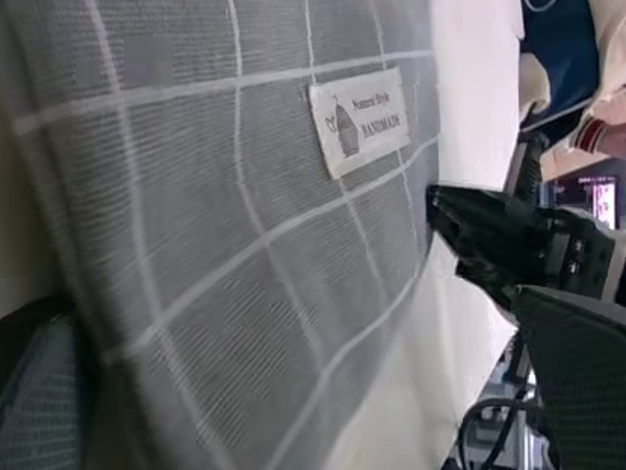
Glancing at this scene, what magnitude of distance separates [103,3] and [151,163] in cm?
2.2

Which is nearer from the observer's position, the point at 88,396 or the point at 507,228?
the point at 88,396

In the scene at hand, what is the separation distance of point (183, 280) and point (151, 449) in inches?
1.01

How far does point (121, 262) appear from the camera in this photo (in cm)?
8.0

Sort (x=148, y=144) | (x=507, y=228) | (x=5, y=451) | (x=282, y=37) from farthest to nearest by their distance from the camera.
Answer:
1. (x=507, y=228)
2. (x=282, y=37)
3. (x=148, y=144)
4. (x=5, y=451)

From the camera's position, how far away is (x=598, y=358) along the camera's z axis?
81 mm

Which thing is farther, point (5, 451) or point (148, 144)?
point (148, 144)

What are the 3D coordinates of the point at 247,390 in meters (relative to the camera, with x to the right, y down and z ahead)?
(-0.012, 0.028, 0.104)

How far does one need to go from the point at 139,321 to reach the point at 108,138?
26 millimetres

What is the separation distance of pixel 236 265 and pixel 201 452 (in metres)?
0.03

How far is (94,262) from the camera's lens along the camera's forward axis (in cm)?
7.8

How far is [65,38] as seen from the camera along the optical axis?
0.07 metres

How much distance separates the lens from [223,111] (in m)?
0.11

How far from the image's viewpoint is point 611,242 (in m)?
0.27

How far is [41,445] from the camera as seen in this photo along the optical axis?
68mm

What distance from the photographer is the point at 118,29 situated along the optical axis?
8.0cm

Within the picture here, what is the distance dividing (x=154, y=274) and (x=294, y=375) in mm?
47

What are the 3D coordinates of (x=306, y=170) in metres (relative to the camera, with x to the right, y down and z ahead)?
(-0.002, -0.015, 0.138)

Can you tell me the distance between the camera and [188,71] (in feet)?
0.31

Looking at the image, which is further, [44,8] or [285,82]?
[285,82]

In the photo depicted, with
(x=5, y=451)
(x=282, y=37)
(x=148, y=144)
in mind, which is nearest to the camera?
(x=5, y=451)

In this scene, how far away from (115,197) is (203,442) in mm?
40

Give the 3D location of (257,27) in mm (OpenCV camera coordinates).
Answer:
(-11, -41, 119)
